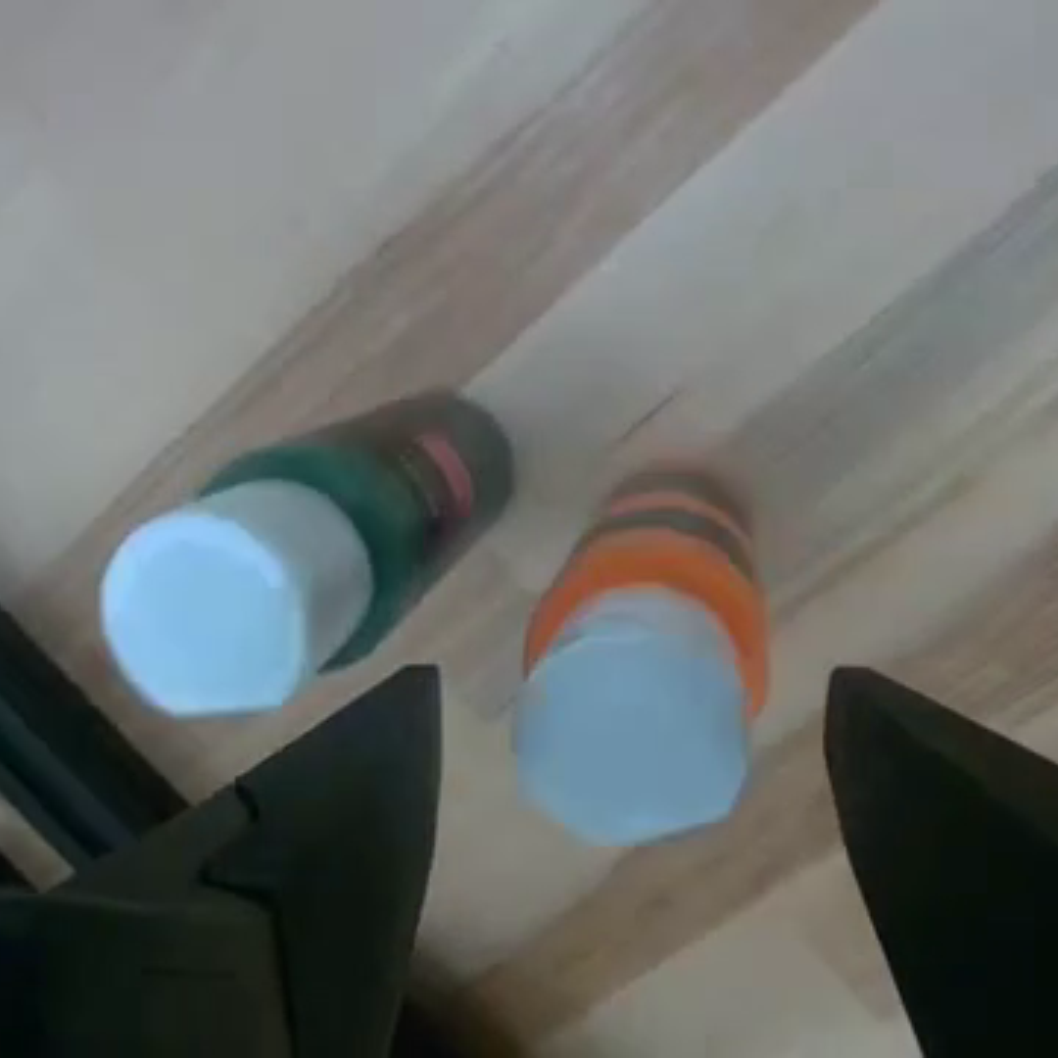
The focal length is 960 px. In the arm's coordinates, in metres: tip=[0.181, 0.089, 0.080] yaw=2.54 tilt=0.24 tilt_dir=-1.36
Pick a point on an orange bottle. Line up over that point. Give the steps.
Orange bottle: at (642, 662)
Going straight down, the gripper lands at: (658, 704)
Error right in the image ~ -0.002 m
Error up in the image ~ 0.005 m
Image right, in the arm's axes = (cos(yaw), sin(yaw)) = (cos(2.54), sin(2.54)) = (-0.824, 0.566)
Image up, in the arm's axes = (-sin(yaw), cos(yaw)) = (-0.566, -0.824)
Move = error right * image right + error up * image up = -0.002 * (-0.824, 0.566) + 0.005 * (-0.566, -0.824) = (-0.001, -0.005) m
New position = tip + move = (0.181, 0.089) + (-0.001, -0.005) = (0.180, 0.084) m
Distance to move = sqrt((-0.001)**2 + (-0.005)**2) = 0.005 m
Lined up to begin with (within 0.02 m)? 0.005 < 0.02, so yes
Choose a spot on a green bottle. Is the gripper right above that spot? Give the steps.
Green bottle: at (295, 553)
Going straight down, the gripper lands at: (658, 704)
Error right in the image ~ -0.042 m
Error up in the image ~ 0.016 m
Image right, in the arm's axes = (cos(yaw), sin(yaw)) = (cos(2.54), sin(2.54)) = (-0.824, 0.566)
Image up, in the arm's axes = (-sin(yaw), cos(yaw)) = (-0.566, -0.824)
Move = error right * image right + error up * image up = -0.042 * (-0.824, 0.566) + 0.016 * (-0.566, -0.824) = (0.026, -0.037) m
New position = tip + move = (0.181, 0.089) + (0.026, -0.037) = (0.207, 0.052) m
Distance to move = sqrt(0.026**2 + (-0.037)**2) = 0.045 m
Lined up (within 0.02 m)? 0.045 >= 0.02, so no
